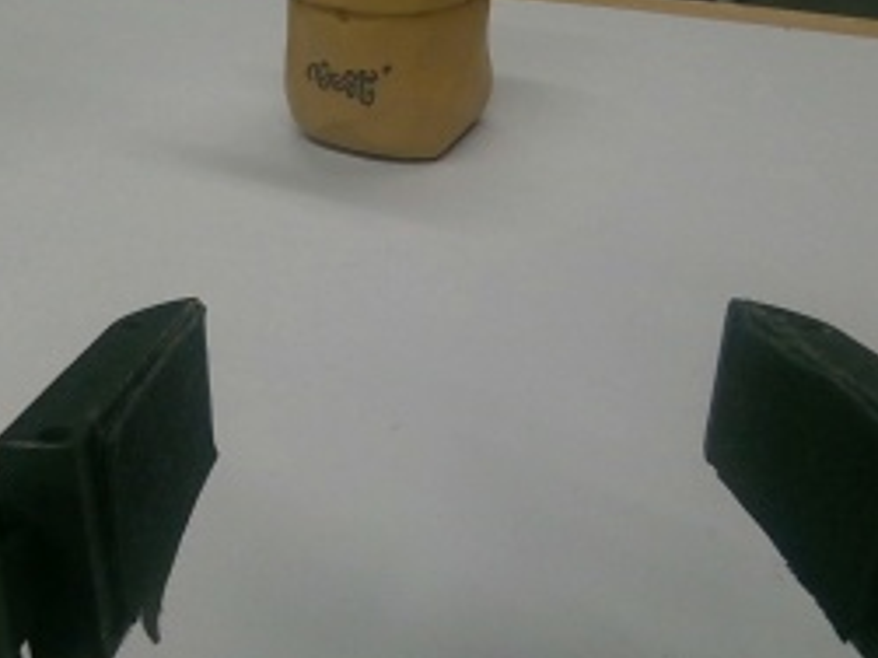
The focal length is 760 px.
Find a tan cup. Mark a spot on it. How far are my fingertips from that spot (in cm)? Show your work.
Where the fingertips would meet: pixel (454, 362), depth ≈ 11.2 cm
Tan cup: pixel (386, 1), depth ≈ 26.0 cm
Ahead = object depth − fingertip depth = 26.0 − 11.2 = 14.8 cm
Right of the fingertips ≈ -1.1 cm
Down from the fingertips ≈ -11.5 cm
Total distance = √(ahead² + right² + down²) = √(14.8² + (-1.1)² + (-11.5)²) = 18.8 cm
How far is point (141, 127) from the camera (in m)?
0.342
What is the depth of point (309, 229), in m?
0.271
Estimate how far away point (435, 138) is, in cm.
29.3
